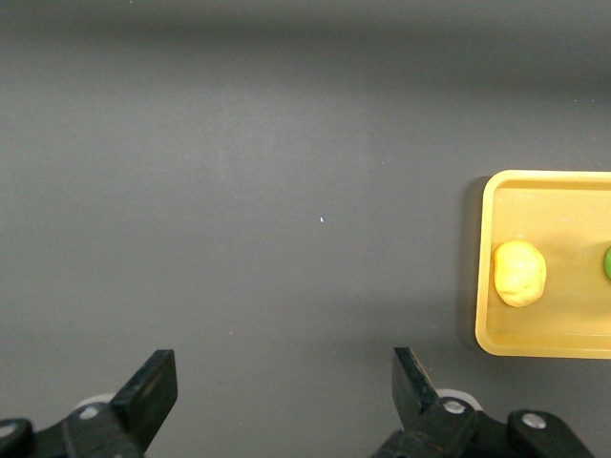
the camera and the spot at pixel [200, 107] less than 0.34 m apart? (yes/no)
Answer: No.
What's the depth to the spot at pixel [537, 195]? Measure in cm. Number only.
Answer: 53.5
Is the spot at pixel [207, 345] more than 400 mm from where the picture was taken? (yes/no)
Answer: Yes.
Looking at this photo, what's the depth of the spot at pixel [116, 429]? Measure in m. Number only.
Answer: 0.094
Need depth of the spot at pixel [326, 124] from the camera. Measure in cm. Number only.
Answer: 53.9
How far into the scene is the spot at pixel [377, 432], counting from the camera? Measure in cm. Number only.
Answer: 56.6
